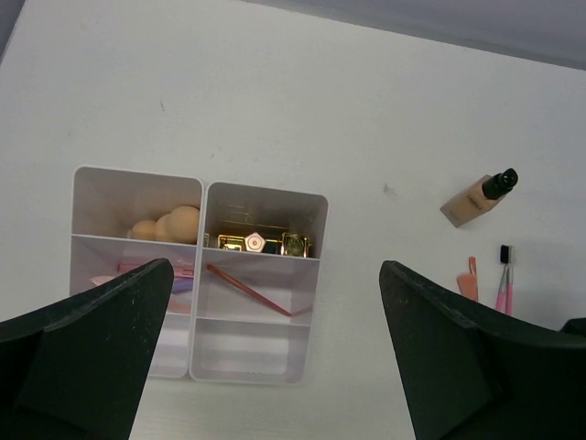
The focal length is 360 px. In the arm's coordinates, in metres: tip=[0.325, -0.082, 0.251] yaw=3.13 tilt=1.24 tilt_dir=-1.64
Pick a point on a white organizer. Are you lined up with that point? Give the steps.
White organizer: pixel (265, 192)
Going straight down, the gripper lands at: (247, 319)
Gap right in the image ~ 0.003 m
Gap up in the image ~ 0.084 m
Image right, in the arm's axes = (cos(yaw), sin(yaw)) = (cos(3.13), sin(3.13)) = (-1.000, 0.012)
Image up, in the arm's axes = (-sin(yaw), cos(yaw)) = (-0.012, -1.000)
Move = gap right * image right + gap up * image up = 0.003 * (-1.000, 0.012) + 0.084 * (-0.012, -1.000) = (-0.004, -0.084) m
Target = tip + move = (0.325, -0.082) + (-0.004, -0.084) = (0.321, -0.166) m
Length of the move = sqrt((-0.004)**2 + (-0.084)**2) = 0.084 m
Lined up (within 0.02 m)? 0.084 >= 0.02, so no
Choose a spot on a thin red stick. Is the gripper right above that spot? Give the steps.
Thin red stick: pixel (247, 289)
Going straight down, the gripper lands at: (247, 319)
Gap right in the image ~ -0.002 m
Gap up in the image ~ 0.027 m
Image right, in the arm's axes = (cos(yaw), sin(yaw)) = (cos(3.13), sin(3.13)) = (-1.000, 0.012)
Image up, in the arm's axes = (-sin(yaw), cos(yaw)) = (-0.012, -1.000)
Move = gap right * image right + gap up * image up = -0.002 * (-1.000, 0.012) + 0.027 * (-0.012, -1.000) = (0.002, -0.027) m
Target = tip + move = (0.325, -0.082) + (0.002, -0.027) = (0.327, -0.109) m
Length of the move = sqrt(0.002**2 + (-0.027)**2) = 0.027 m
Lined up (within 0.02 m)? 0.027 >= 0.02, so no
